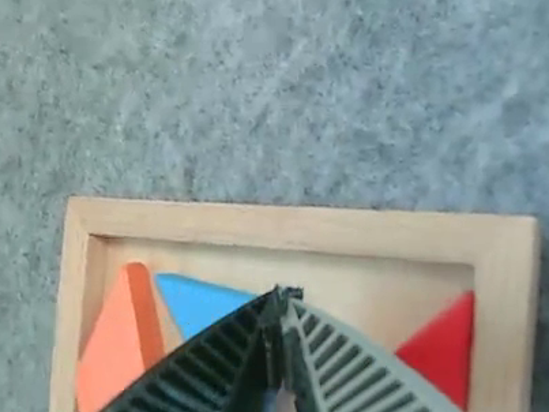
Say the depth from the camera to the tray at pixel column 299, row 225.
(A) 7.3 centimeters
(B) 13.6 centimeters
(B) 13.6 centimeters
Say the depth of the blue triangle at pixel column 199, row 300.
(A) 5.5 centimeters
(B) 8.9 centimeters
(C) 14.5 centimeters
(C) 14.5 centimeters
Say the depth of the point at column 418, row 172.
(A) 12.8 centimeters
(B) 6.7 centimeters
(A) 12.8 centimeters
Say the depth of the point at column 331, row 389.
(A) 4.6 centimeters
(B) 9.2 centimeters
(B) 9.2 centimeters
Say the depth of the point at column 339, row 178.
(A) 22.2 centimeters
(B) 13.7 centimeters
(B) 13.7 centimeters
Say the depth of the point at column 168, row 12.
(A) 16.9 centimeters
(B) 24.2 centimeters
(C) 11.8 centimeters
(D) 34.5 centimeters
(A) 16.9 centimeters
